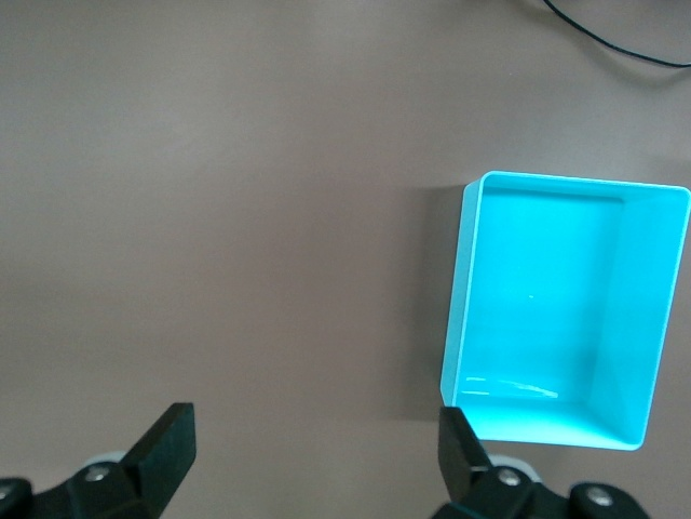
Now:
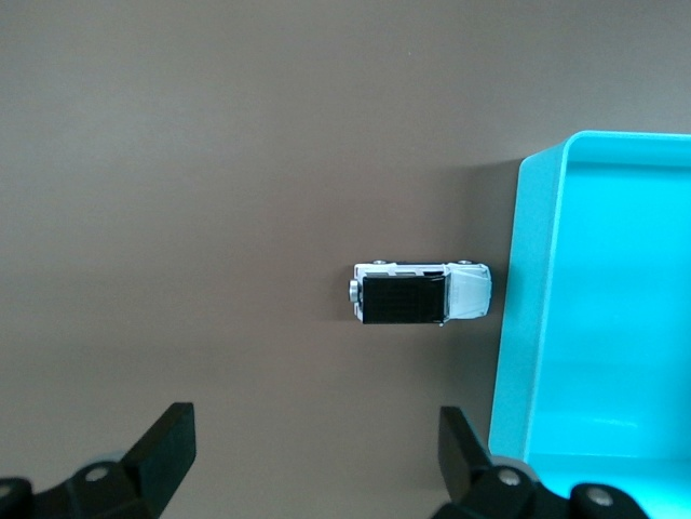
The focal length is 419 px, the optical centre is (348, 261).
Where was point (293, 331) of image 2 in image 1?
[302, 299]
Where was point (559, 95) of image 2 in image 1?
[491, 143]
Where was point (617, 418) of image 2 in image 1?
[530, 370]
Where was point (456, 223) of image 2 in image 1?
[419, 227]
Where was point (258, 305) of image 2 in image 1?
[279, 279]
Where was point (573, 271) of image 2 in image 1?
[500, 264]
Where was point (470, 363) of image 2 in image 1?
[427, 327]
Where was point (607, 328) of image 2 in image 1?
[523, 304]
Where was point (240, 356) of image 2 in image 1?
[264, 316]
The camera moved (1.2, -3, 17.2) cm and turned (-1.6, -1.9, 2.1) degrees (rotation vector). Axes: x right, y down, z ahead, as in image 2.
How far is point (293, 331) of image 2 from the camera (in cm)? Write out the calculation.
Same point in image 1: (302, 299)
Lens distortion: small
With the camera's turn undone = (302, 299) rotated by (1.6, 1.9, -2.1) degrees = (317, 289)
Shift in y = 289 - 331 = -42 px
Pixels from centre = 289 - 261 = 28 px
Depth = (focal length * move down - pixels from centre * move ahead) / shift = (419 * (-3) - 28 * 17.2) / (-42) = (-1257 - 481.6) / (-42) = -1738.6 / (-42) = 41.4 cm
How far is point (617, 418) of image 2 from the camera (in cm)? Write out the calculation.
Same point in image 1: (530, 370)
Lens distortion: small
With the camera's turn undone = (530, 370) rotated by (1.6, 1.9, -2.1) degrees = (549, 352)
Shift in x = 549 - 617 = -68 px
Pixels from centre = 549 - 348 = 201 px
Depth = (focal length * move right - pixels from centre * move ahead) / shift = (419 * 1.2 - 201 * 17.2) / (-68) = (502.8 - 3457.2) / (-68) = -2954.4 / (-68) = 43.4 cm
